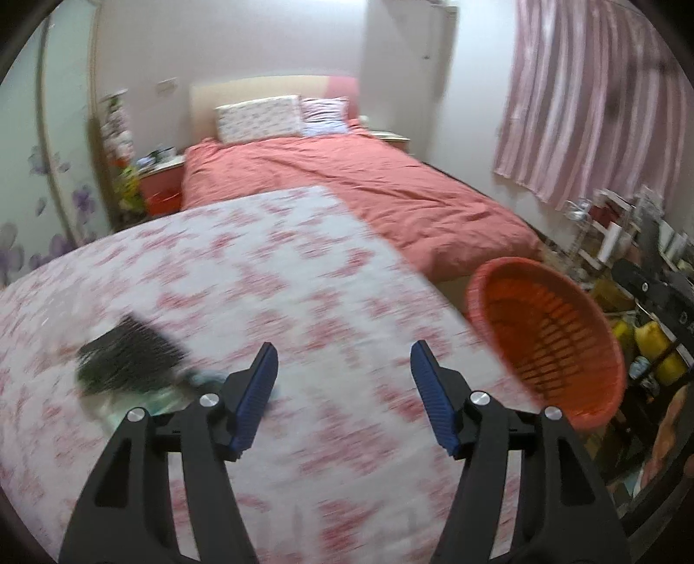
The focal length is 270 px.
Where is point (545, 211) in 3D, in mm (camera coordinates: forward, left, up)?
(1856, -1805, 655)

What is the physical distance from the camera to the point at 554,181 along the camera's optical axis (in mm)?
1580

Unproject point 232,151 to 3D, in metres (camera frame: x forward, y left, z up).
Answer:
(1.521, 0.765, 0.887)

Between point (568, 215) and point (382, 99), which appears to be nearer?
point (568, 215)

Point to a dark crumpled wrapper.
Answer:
[130, 356]

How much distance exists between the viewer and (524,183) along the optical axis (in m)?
1.92

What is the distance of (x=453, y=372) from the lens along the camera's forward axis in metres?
0.09

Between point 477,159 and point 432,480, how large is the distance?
2.96 meters

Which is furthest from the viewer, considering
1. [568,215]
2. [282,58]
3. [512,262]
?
[282,58]

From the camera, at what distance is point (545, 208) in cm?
184.4

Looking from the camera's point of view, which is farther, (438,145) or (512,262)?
(438,145)

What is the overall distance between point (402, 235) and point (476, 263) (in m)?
0.27

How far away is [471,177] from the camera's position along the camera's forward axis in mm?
2497

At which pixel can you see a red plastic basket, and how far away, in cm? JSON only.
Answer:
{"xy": [560, 339], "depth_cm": 34.6}

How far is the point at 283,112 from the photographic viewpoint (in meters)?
1.75

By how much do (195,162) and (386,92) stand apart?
1.98 meters

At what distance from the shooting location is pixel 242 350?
0.646 ft

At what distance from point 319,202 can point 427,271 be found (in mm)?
435

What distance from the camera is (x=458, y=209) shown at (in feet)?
3.38

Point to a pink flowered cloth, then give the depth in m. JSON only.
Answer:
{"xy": [243, 278], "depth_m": 0.260}
